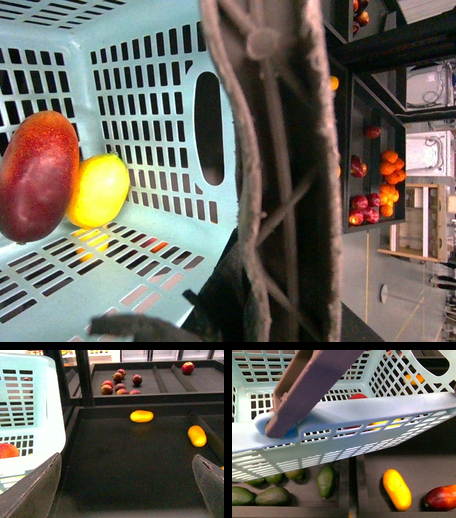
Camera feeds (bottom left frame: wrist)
The gap from the gripper tips to the basket at (21,405) is around 14.4 inches.
The along-axis distance from the fingertips to the mango at (1,451) works out to 6.6 inches.
Lining my fingers up with the mango at (1,451) takes a sideways move of 9.1 inches left.
